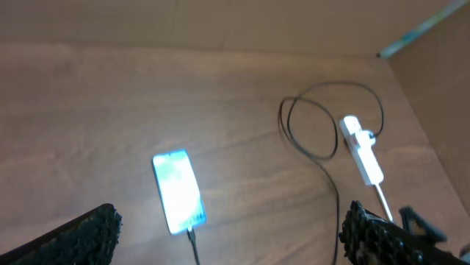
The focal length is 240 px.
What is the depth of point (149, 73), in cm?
57.3
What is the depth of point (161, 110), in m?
0.548
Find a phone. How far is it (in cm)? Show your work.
Location: (180, 194)
Edge pixels: (170, 152), (188, 228)
Span in pixels = √((188 - 170)² + (228 - 152)²) = 78 px
Real span ≈ 15.8 cm
Depth = focal length × real span / span in pixels = 240 × 15.8 / 78 = 48.6 cm
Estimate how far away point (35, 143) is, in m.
0.434
